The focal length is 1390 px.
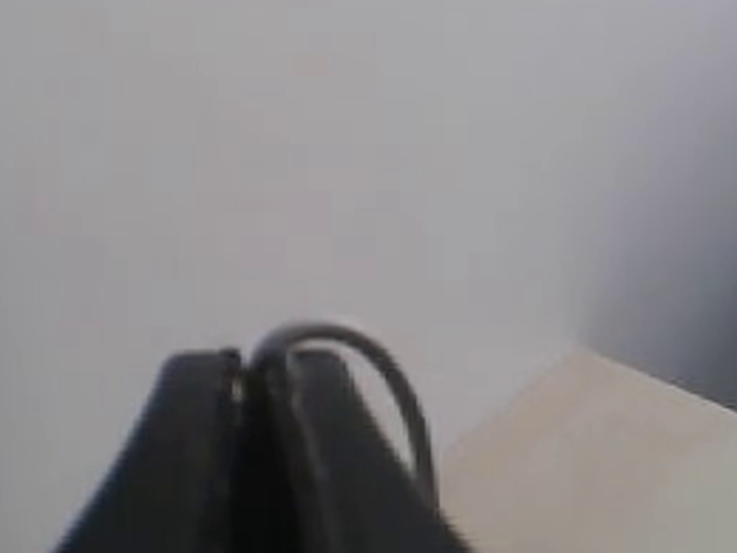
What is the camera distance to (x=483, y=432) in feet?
3.895

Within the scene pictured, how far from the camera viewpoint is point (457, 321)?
1.110 metres

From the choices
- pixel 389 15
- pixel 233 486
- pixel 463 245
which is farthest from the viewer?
pixel 463 245

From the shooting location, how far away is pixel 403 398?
1.080 meters

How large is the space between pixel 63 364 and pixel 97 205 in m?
0.094

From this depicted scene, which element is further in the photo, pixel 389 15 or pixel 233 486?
pixel 389 15

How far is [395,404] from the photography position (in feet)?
3.536

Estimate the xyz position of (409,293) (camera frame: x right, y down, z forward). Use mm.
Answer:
(30, 12, 1044)

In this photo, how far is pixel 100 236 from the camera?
78.4cm

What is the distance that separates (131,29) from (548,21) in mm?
420

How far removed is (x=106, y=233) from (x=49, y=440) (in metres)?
0.125

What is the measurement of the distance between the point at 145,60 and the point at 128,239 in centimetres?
10.6

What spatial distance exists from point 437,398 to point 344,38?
1.136 ft

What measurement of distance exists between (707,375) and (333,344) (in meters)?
0.643

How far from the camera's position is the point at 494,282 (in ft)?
3.711

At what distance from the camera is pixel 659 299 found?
1.372 meters

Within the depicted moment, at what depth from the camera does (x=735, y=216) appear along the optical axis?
1.443m

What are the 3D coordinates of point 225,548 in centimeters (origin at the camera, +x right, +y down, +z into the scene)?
(-0.9, 1.7, 9.2)

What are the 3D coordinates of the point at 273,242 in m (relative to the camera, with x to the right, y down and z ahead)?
(-0.061, -0.021, 0.903)

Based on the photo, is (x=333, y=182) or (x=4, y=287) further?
(x=333, y=182)

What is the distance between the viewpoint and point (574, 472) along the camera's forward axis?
1.143 meters

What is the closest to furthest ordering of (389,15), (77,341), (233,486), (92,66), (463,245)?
1. (233,486)
2. (92,66)
3. (77,341)
4. (389,15)
5. (463,245)

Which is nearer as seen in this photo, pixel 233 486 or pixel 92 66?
pixel 233 486
